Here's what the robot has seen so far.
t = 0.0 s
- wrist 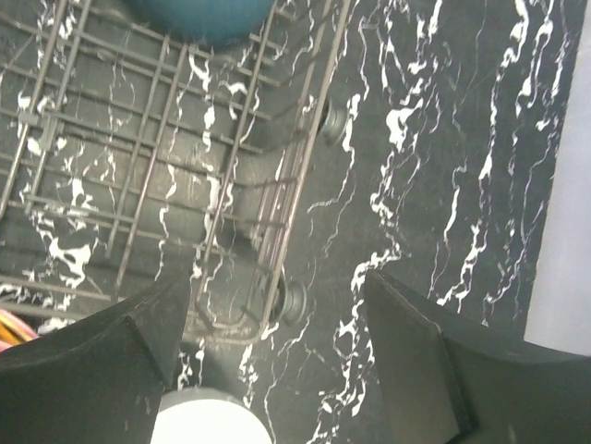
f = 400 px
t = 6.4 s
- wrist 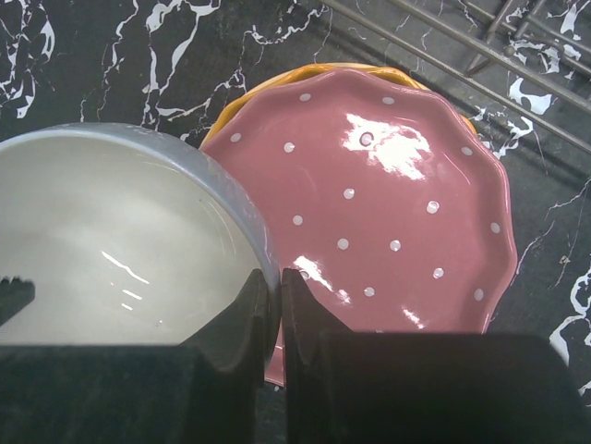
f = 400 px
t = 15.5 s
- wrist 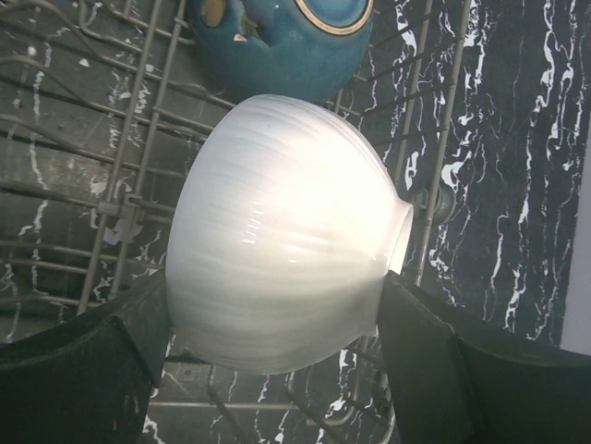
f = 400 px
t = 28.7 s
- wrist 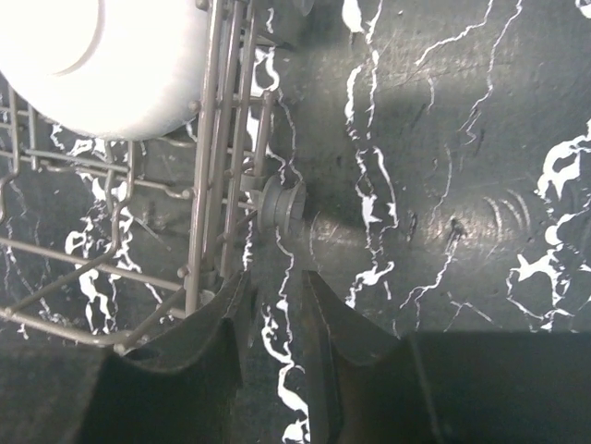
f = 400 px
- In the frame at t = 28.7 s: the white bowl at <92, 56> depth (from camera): 15.6 centimetres
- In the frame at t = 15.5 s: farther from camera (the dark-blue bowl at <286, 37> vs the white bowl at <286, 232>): the dark-blue bowl
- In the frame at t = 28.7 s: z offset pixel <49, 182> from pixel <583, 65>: 7.8 centimetres
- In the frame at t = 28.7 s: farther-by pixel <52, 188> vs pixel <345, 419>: 20.3 centimetres
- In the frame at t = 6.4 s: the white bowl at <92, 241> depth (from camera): 16.4 centimetres
